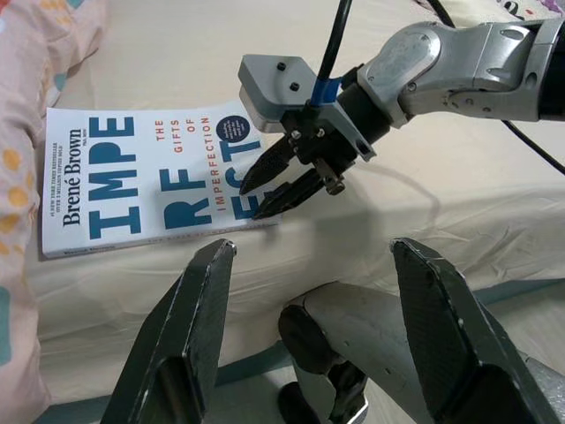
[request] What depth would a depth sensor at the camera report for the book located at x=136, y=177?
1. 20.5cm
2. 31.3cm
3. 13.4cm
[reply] 2.
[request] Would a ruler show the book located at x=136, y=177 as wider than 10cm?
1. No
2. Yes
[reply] 2.
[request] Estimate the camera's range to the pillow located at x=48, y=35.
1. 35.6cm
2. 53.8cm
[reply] 1.
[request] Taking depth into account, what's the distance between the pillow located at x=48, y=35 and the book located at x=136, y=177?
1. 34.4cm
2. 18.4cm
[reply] 2.
